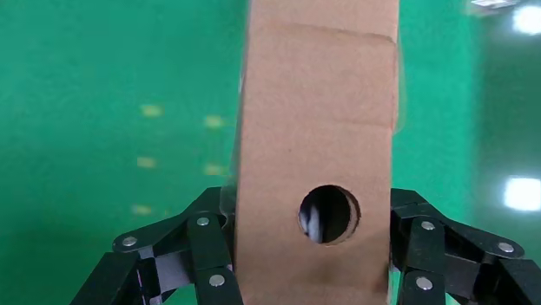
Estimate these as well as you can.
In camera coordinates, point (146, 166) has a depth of 17 inches.
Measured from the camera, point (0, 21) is 17 inches away.
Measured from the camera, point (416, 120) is 19 inches away.
